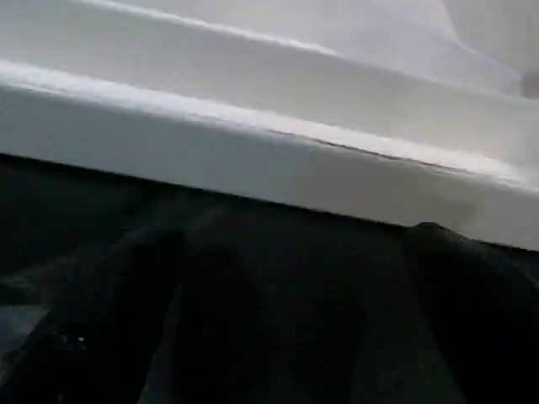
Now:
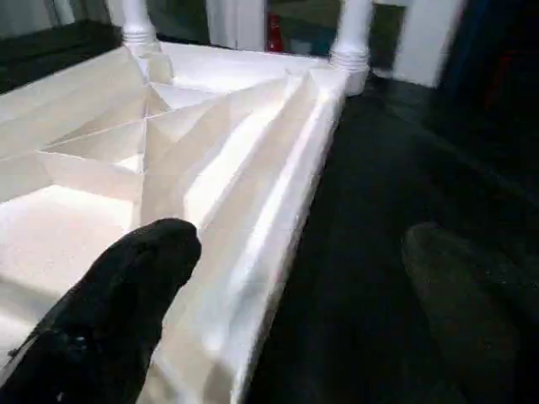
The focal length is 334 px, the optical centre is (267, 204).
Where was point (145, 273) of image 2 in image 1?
on the gripper
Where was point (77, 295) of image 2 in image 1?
on the gripper
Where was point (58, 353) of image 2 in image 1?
on the gripper
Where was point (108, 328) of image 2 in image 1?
on the gripper
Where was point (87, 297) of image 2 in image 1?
on the gripper
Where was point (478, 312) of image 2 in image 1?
on the gripper
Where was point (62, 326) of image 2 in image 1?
on the gripper
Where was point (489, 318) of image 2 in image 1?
on the gripper
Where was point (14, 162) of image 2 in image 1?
out of view
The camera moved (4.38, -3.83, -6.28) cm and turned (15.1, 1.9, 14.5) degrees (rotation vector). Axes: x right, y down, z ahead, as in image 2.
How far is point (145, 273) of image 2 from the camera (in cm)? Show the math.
In image 1: it moves with the camera, so can't triangulate
Depth ≈ 7.5 cm
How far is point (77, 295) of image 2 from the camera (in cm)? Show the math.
In image 1: it moves with the camera, so can't triangulate
Depth ≈ 6.4 cm
